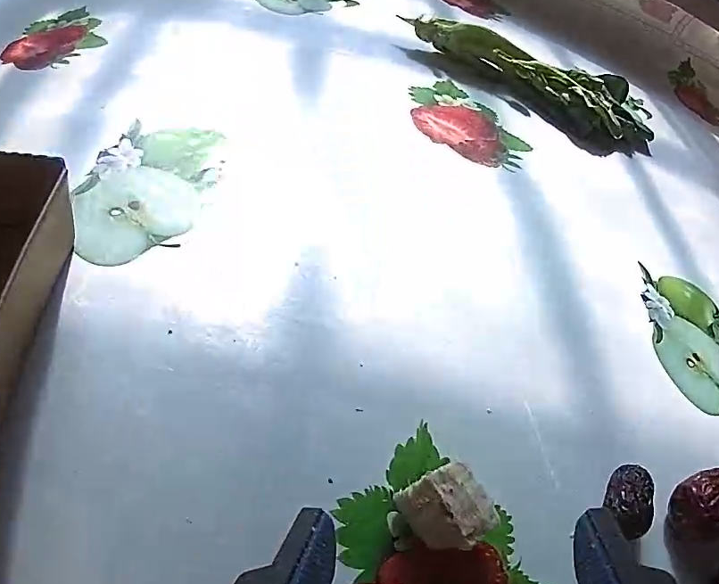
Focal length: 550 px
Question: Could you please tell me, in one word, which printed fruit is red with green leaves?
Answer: Strawberry

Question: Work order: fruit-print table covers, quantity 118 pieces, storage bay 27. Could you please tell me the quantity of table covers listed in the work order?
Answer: 118 pieces

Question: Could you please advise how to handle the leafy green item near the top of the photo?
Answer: Grip it gently around its thicker part so the leaves aren't crushed.

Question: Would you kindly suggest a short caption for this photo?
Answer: Gripper above a fruit-print tablecloth

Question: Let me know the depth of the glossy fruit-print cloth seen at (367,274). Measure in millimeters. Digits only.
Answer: 210

